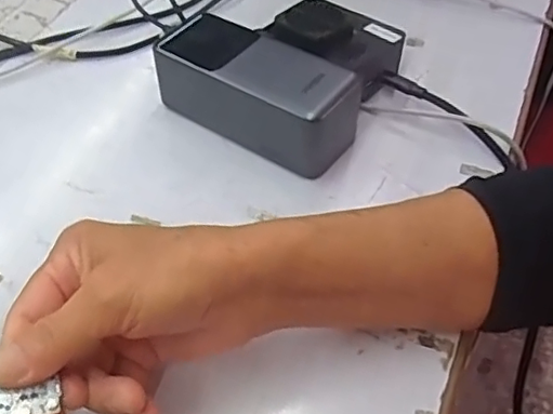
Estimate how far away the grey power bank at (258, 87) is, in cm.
39.2
